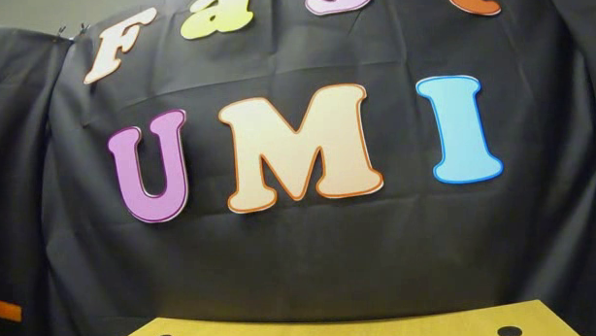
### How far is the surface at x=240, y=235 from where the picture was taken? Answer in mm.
around 747 millimetres

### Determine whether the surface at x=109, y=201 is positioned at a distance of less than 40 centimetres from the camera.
no

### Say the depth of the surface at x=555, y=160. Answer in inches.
around 23.5 inches

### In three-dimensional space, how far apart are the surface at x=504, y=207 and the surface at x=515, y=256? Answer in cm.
around 15.1 centimetres

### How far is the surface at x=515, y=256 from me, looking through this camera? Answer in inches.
around 23.4 inches

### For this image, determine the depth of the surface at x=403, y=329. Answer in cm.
around 59.3 centimetres

